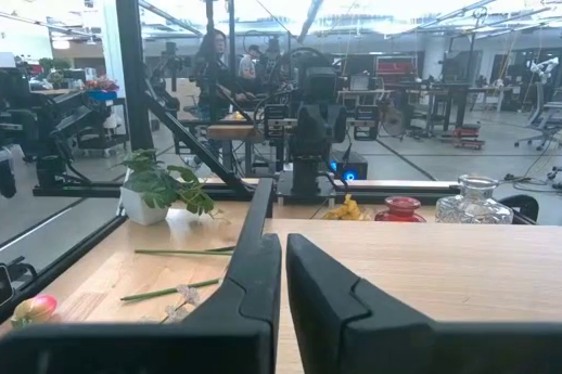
[request] how much do i slide the jaws over and up or down so they're lined up on the green stem at (139,297)
(in m) Count right and up as positive.
[reply] -0.149, -0.215
[request] What's the range from the camera to the green stem at (139,297)? (in m)
[reply] 0.428
